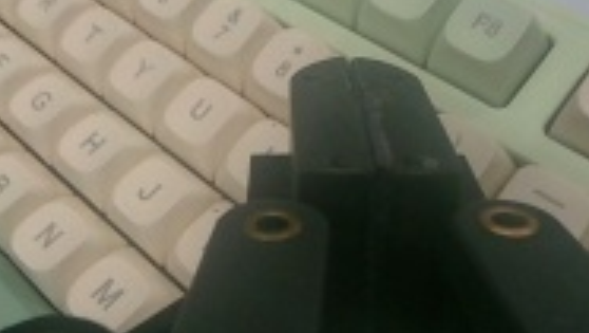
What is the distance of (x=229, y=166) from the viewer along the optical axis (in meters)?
0.13

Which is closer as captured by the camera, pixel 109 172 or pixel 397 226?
pixel 397 226

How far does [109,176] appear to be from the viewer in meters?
0.14

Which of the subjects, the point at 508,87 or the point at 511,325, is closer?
the point at 511,325

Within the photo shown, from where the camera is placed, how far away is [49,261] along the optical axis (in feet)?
0.43

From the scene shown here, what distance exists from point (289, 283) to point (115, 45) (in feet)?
0.35

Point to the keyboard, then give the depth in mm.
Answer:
[26,61], 159 mm

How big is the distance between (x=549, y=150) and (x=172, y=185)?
71 mm

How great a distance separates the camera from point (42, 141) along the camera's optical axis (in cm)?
14.7

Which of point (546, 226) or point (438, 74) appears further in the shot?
point (438, 74)

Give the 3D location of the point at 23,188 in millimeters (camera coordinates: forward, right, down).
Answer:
(141, -55, 4)

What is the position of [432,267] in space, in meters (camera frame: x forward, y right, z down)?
(0.079, 0.016, 0.011)

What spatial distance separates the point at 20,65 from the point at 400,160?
0.11 metres

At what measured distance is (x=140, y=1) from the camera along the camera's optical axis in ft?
0.52

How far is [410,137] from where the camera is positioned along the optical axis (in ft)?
0.28

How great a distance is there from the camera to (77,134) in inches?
5.72

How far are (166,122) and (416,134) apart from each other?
7.0cm

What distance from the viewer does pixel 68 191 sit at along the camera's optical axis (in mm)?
143
